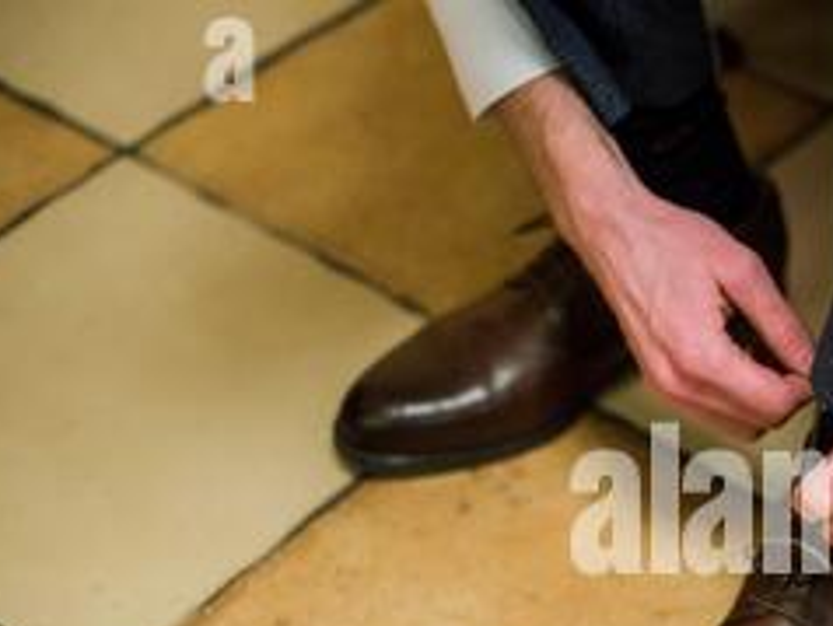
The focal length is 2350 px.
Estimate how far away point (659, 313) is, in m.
1.201
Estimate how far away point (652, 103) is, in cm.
126.7
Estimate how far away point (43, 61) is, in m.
1.661
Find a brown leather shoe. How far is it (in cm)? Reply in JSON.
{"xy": [505, 365], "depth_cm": 137.3}
